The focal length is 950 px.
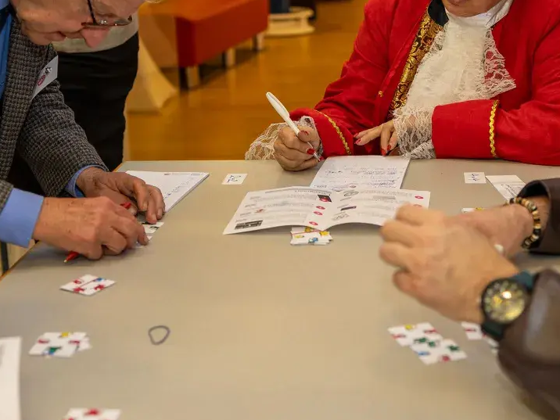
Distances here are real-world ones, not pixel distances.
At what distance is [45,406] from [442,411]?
0.52 metres

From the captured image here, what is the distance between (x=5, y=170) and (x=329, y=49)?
247 inches

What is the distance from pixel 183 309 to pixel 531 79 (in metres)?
1.33

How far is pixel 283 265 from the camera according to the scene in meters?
1.72

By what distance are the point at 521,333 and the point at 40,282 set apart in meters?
0.91

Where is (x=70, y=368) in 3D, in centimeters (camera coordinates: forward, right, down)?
(138, -30, 23)

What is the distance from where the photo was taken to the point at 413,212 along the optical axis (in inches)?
50.0

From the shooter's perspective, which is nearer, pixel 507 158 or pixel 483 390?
pixel 483 390

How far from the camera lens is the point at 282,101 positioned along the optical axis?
6393 millimetres

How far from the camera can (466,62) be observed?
2.52 metres

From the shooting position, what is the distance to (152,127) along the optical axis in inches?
240

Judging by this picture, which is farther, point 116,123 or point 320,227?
point 116,123

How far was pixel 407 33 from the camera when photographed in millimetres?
2612

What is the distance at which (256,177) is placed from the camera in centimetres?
228

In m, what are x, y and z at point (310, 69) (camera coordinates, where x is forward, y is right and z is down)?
(7.40, 0.24, -1.09)

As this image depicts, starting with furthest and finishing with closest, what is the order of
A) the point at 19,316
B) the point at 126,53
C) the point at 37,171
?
the point at 126,53 > the point at 37,171 > the point at 19,316

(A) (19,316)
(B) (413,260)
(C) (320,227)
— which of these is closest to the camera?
(B) (413,260)

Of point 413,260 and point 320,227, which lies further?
point 320,227

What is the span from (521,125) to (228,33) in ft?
17.6

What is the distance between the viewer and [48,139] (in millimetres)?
2171

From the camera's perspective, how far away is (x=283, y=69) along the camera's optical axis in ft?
24.6

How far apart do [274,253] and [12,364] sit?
63 centimetres

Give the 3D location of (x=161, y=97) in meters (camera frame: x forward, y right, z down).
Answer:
(6.65, -0.82, -0.78)
